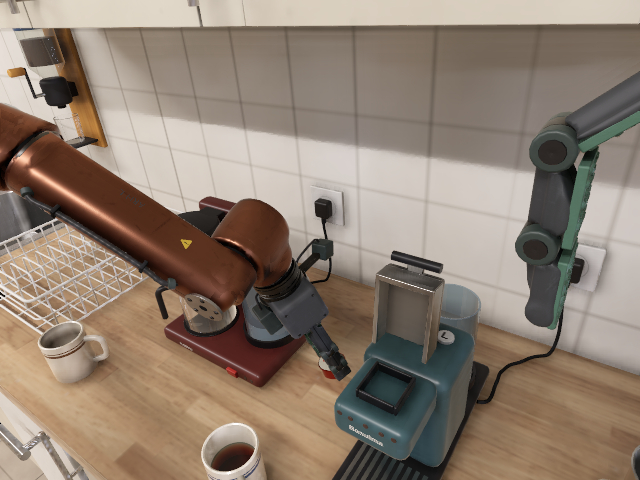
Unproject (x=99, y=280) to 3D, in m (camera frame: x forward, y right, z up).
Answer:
(1.150, -0.566, -0.104)

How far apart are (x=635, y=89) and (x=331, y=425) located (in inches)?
27.33

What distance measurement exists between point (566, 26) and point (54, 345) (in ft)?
3.337

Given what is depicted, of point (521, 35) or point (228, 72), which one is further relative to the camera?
point (228, 72)

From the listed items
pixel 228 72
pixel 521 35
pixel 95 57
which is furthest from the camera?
pixel 95 57

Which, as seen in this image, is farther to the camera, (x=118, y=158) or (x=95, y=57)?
(x=118, y=158)

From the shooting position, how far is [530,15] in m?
0.345

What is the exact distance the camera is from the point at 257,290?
0.562 m

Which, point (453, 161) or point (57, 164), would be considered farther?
point (453, 161)

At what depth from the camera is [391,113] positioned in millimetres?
813

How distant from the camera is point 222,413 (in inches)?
30.32

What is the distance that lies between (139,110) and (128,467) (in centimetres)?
92.1

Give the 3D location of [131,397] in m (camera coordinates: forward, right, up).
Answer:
(0.814, -0.343, -0.286)

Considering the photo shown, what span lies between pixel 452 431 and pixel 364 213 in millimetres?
469

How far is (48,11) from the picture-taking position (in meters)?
0.702

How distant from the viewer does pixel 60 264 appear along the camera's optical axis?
123.1 cm

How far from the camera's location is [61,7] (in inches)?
26.70

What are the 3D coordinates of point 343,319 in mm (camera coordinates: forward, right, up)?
(955, 50, -170)

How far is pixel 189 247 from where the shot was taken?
0.468 m

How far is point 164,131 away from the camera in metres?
1.222

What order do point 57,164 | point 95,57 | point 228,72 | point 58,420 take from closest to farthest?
point 57,164
point 58,420
point 228,72
point 95,57

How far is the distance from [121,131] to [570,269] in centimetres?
139.5

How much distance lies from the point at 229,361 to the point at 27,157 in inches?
20.18
